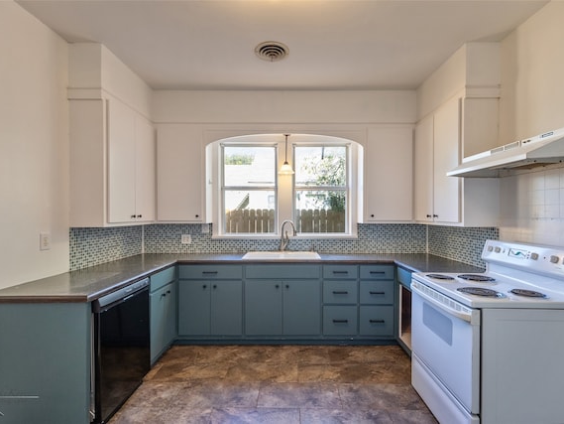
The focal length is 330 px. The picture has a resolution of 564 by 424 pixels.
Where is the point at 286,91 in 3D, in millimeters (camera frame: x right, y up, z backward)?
(48, 1229, -3346)

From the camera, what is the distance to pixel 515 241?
2.24m

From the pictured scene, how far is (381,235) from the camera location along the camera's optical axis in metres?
3.66

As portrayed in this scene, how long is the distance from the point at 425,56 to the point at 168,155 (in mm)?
2533

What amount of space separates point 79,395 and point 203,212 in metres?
1.91

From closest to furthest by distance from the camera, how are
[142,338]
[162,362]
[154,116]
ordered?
1. [142,338]
2. [162,362]
3. [154,116]

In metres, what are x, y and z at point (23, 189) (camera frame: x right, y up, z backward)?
(-1.64, 0.15, -2.03)

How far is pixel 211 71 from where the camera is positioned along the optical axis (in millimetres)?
2915

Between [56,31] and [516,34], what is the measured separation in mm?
3255

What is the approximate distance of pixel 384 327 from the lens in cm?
314

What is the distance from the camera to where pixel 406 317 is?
3.00 meters

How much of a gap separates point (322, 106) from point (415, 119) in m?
0.96

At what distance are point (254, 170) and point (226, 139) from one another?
0.48 meters

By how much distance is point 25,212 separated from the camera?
205 centimetres

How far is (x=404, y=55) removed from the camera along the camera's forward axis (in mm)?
2646

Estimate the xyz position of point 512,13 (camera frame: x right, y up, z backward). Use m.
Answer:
(1.49, 1.28, -2.14)

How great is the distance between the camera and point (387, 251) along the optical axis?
11.9 feet

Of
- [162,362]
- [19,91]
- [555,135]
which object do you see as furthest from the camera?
[162,362]

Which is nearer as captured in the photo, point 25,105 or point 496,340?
point 496,340

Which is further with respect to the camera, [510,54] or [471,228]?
[471,228]

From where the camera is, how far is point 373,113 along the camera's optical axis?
339 centimetres

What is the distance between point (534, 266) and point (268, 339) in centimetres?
220

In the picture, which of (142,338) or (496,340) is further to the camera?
(142,338)
